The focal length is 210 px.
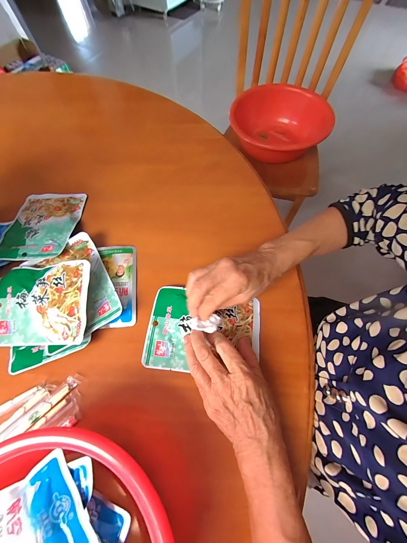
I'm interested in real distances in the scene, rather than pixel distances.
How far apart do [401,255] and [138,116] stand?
1.801 feet

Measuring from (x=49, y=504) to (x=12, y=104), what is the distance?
2.346 ft

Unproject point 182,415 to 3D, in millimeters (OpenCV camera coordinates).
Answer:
(-26, 174, 260)

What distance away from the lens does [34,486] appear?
0.199 meters

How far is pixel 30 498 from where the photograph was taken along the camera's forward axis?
19.5cm

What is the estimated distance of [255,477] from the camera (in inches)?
8.38

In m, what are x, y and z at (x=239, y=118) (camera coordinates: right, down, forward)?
(0.147, -0.617, 0.866)

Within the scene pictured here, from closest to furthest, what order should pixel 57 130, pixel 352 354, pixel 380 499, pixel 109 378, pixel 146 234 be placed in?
pixel 380 499 < pixel 352 354 < pixel 109 378 < pixel 146 234 < pixel 57 130

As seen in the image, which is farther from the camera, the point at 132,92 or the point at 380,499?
the point at 132,92

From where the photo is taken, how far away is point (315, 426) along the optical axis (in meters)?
0.261

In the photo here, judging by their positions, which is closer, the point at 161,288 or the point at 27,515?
the point at 27,515

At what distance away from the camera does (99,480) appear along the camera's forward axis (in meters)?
0.212

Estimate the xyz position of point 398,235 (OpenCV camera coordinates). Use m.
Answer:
(0.235, -0.043, 0.259)

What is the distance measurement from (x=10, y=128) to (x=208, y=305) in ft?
1.902

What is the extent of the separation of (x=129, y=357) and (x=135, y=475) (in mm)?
125

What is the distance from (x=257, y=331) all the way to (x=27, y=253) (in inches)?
14.07

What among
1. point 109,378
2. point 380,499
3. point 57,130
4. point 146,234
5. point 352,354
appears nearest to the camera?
point 380,499

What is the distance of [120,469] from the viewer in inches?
7.47

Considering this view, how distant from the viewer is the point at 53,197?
394 mm

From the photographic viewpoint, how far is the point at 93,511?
0.203 meters

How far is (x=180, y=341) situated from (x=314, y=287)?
2.599ft

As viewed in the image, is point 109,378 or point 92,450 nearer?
point 92,450

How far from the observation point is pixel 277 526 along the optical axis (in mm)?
193
